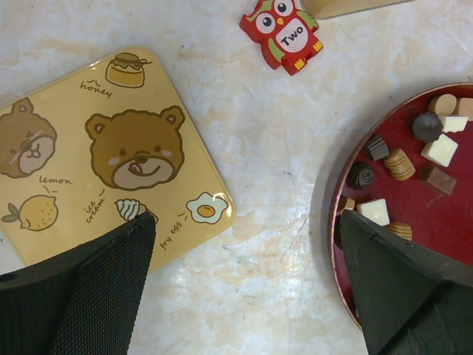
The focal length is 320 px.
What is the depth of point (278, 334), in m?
0.33
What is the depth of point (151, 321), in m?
0.31
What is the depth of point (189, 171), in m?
0.29
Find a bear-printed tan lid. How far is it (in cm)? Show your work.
Pixel: (86, 155)
Edges: (1, 227), (195, 127)
Size in pixels = sqrt((195 - 1)^2 + (227 - 127)^2) = 218 px
Actual size: about 18.1 cm
Distance = focal length * actual size / size in pixels = 320 * 18.1 / 218 = 26.6 cm
